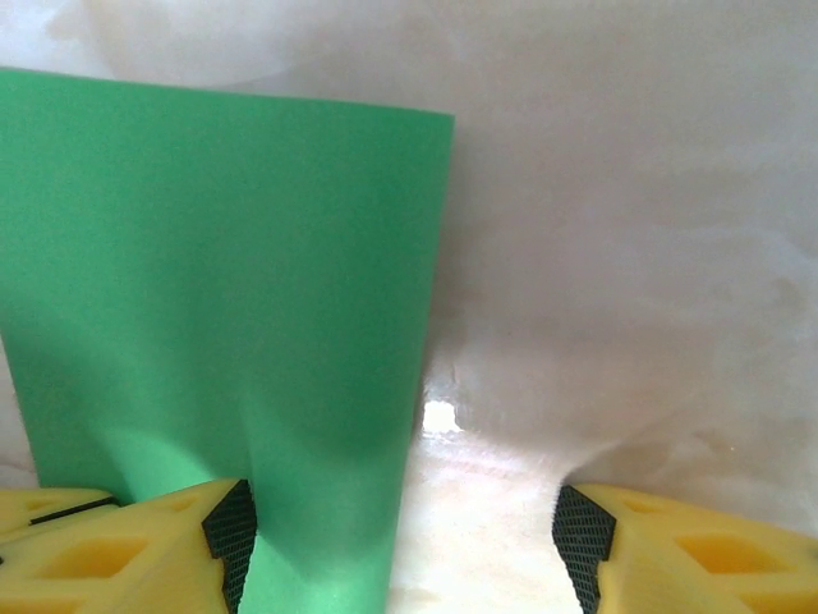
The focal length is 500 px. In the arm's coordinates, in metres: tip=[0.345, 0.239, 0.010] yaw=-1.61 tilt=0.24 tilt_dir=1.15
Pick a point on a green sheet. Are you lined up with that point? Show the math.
Green sheet: at (217, 256)
Where the gripper would land: (416, 489)
Error right in the image ≈ -0.035 m
Error up in the image ≈ 0.045 m
Image right, in the arm's axes = (cos(yaw), sin(yaw)) = (cos(-1.61), sin(-1.61)) = (-0.039, -0.999)
Image up, in the arm's axes = (-sin(yaw), cos(yaw)) = (0.999, -0.039)
Move = error right × image right + error up × image up = -0.035 × (-0.039, -0.999) + 0.045 × (0.999, -0.039) = (0.046, 0.033) m
Goal = tip + move = (0.345, 0.239) + (0.046, 0.033) = (0.391, 0.272) m
Length of the move = √(0.046² + 0.033²) = 0.057 m
Lined up (within 0.02 m)? 0.057 ≥ 0.02, so no
